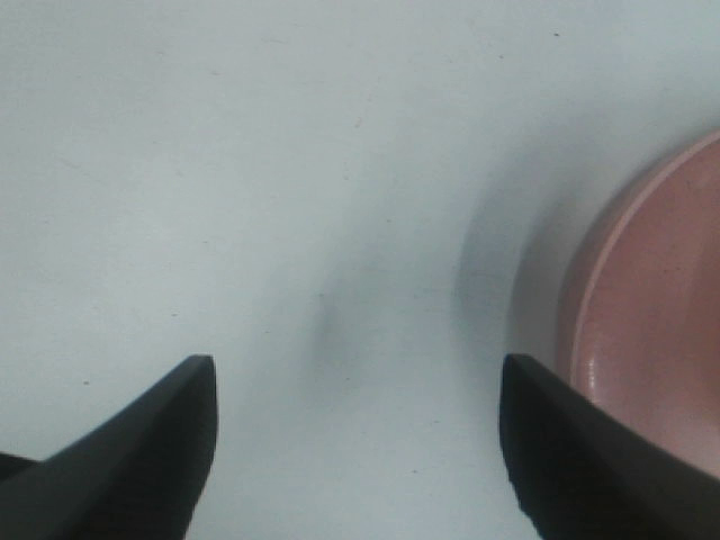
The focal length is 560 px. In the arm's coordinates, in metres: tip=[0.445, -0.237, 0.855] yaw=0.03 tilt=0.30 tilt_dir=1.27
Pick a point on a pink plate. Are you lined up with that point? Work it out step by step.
Pink plate: pixel (653, 339)
Where the gripper would land: (327, 303)
Offset right in the image ~ 0.137 m
Offset up in the image ~ -0.016 m
Image right, in the arm's axes = (cos(yaw), sin(yaw)) = (cos(0.03), sin(0.03)) = (1.000, 0.030)
Image up, in the arm's axes = (-sin(yaw), cos(yaw)) = (-0.030, 1.000)
Move = offset right * image right + offset up * image up = 0.137 * (1.000, 0.030) + (-0.016) * (-0.030, 1.000) = (0.137, -0.012) m
Goal = tip + move = (0.445, -0.237) + (0.137, -0.012) = (0.582, -0.249) m
Length of the move = sqrt(0.137**2 + (-0.012)**2) = 0.138 m
Lined up (within 0.02 m)? 0.138 >= 0.02, so no
